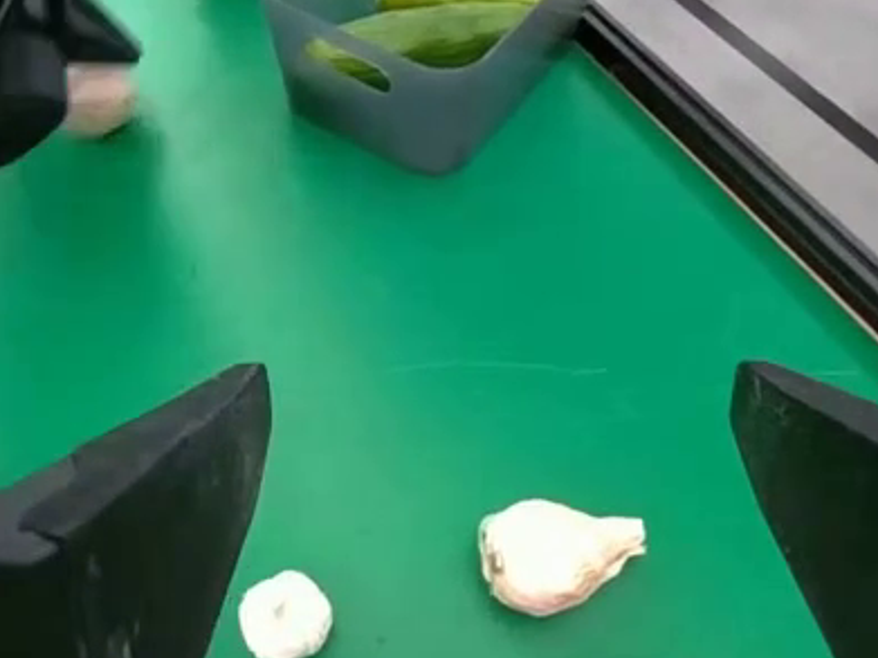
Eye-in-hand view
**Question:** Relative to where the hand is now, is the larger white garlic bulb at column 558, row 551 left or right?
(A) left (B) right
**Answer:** (B) right

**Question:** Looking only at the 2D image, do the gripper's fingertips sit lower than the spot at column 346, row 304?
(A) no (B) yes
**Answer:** (B) yes

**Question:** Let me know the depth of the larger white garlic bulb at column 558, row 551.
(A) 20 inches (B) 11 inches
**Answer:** (B) 11 inches

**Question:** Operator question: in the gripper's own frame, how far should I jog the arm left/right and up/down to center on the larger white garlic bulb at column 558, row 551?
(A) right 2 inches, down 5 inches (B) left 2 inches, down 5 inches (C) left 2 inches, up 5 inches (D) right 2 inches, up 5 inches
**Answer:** (A) right 2 inches, down 5 inches

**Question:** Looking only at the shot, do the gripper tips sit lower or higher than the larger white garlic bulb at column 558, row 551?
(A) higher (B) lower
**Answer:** (A) higher

